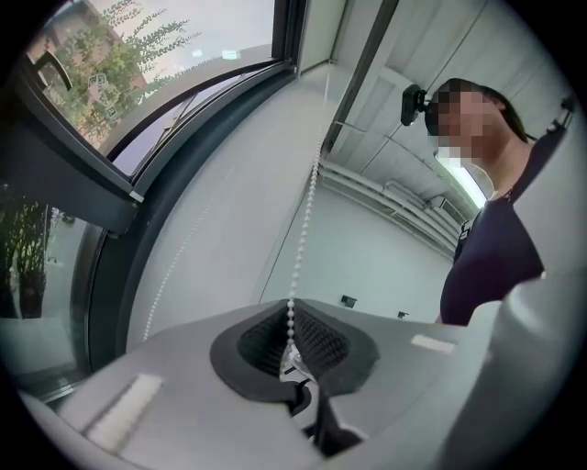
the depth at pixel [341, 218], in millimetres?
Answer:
Estimated at 2039 millimetres.
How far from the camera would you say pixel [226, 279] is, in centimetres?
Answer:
The depth is 21.7 centimetres.
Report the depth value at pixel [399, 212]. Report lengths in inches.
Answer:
Depth: 74.7 inches.
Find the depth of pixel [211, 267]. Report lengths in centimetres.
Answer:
Depth: 21.9 centimetres.
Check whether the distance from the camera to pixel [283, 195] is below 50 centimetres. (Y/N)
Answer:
Y
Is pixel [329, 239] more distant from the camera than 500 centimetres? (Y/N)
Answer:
N
